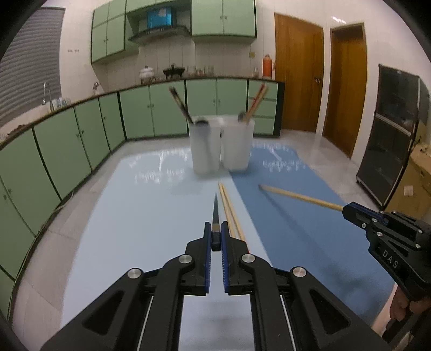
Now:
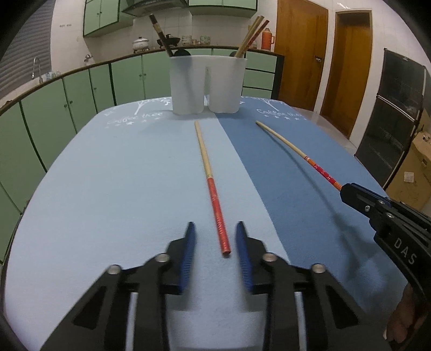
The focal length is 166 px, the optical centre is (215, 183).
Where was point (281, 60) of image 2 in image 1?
[281, 87]
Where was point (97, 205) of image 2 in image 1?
[153, 260]
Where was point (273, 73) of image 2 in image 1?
[275, 100]
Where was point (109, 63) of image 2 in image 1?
[117, 92]
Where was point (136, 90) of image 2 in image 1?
[144, 120]
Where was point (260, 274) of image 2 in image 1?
on the gripper
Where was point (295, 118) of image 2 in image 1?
[295, 168]
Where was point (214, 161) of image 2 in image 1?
[233, 224]
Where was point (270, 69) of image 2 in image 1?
[273, 96]
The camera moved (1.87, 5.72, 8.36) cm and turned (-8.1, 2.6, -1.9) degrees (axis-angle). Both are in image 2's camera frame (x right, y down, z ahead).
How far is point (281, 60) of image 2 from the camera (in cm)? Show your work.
Same point in image 1: (281, 87)
Lens distortion: too large to triangulate
Depth ~ 141.5 cm
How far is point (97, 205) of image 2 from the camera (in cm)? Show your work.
Same point in image 1: (153, 260)
Lens distortion: too large to triangulate
Depth ~ 14.0 cm
